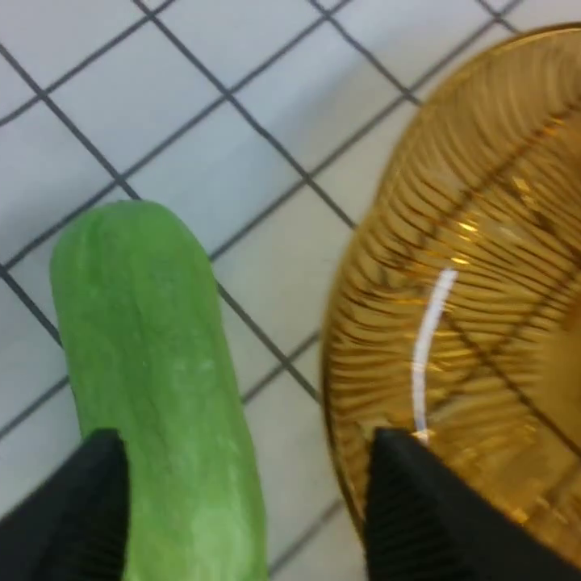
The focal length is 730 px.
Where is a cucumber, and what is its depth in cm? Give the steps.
Location: (152, 376)
Edges: (77, 416), (235, 380)
Apparent span = √((235 − 77)² + (416 − 380)²) = 162 px
True span ≈ 4.1 cm
Depth = focal length × true span ÷ apparent span = 730 × 4.1 ÷ 162 = 18.5 cm
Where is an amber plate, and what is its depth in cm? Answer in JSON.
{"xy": [528, 337], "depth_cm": 22.7}
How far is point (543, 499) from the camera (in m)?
0.21
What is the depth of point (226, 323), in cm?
22.2
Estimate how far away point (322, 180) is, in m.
0.24
